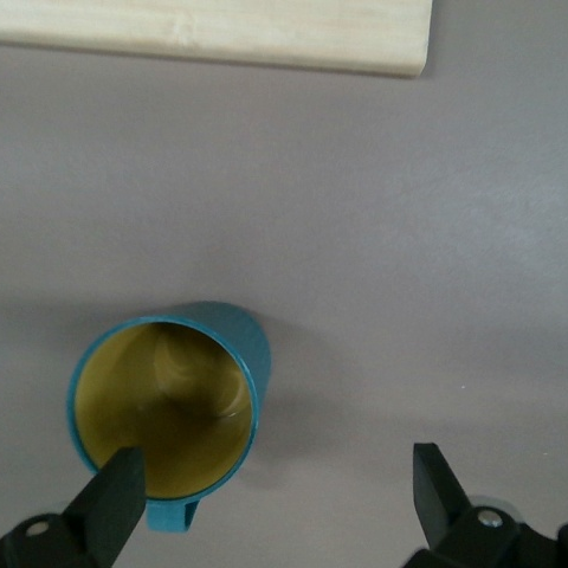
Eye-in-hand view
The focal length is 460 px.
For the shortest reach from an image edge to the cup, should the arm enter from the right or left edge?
left
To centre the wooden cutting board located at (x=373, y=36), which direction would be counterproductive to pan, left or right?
left
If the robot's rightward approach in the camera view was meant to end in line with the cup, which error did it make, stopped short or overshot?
overshot
